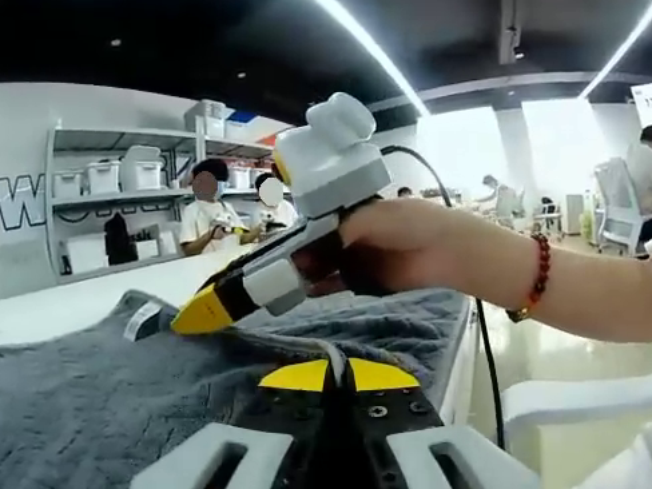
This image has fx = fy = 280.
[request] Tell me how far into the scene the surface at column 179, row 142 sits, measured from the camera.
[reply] ~249.0 cm.
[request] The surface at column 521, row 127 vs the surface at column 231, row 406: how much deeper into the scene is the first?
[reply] ~398.2 cm.
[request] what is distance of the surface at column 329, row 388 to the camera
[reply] ~9.2 cm.
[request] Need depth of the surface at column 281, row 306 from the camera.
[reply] ~18.0 cm.
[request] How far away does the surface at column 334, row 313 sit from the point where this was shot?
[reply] ~27.0 cm.
